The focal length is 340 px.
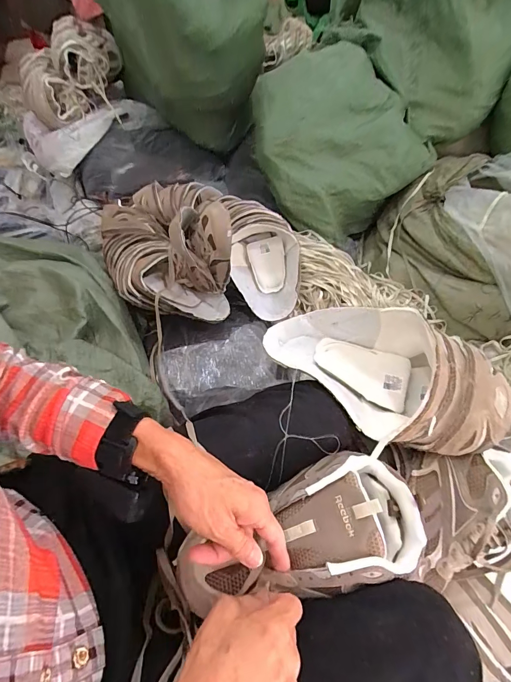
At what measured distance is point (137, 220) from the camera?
2.603 ft

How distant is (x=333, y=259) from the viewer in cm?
90.7

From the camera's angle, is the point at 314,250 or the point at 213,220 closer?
the point at 213,220

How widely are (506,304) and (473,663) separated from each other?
0.81 m

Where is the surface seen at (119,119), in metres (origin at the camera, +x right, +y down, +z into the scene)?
(-0.450, -0.730, 1.132)

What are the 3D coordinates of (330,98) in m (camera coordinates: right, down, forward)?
(0.197, -0.635, 0.899)

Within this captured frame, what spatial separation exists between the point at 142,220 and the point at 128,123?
1.887 ft

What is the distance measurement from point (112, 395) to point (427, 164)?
1.10 metres

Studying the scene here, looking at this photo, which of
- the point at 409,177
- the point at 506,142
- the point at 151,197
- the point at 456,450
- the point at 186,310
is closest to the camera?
the point at 456,450

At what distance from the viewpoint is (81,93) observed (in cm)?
108.5

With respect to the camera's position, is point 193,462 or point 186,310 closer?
point 193,462

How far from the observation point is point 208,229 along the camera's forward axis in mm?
630

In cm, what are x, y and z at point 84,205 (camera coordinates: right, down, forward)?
(-54.2, -43.0, 108.6)

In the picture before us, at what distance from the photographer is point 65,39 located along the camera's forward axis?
1.08 meters

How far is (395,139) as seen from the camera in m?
0.91

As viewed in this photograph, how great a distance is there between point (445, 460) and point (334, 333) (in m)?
0.21

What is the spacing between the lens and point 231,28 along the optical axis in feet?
3.34

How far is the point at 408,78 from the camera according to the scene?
1.08m

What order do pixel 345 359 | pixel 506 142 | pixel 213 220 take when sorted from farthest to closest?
pixel 506 142 → pixel 213 220 → pixel 345 359

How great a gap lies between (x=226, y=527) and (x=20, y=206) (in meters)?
1.45

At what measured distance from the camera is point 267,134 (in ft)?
2.90

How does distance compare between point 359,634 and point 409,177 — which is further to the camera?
point 409,177

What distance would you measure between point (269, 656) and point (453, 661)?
0.14 m
